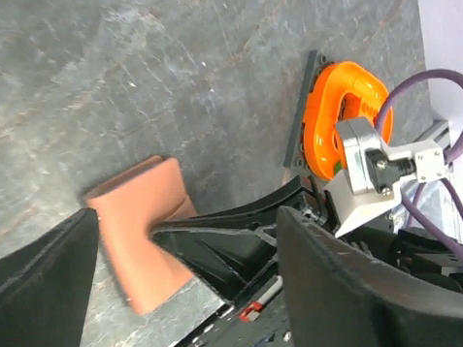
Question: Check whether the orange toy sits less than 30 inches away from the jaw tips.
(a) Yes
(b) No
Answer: a

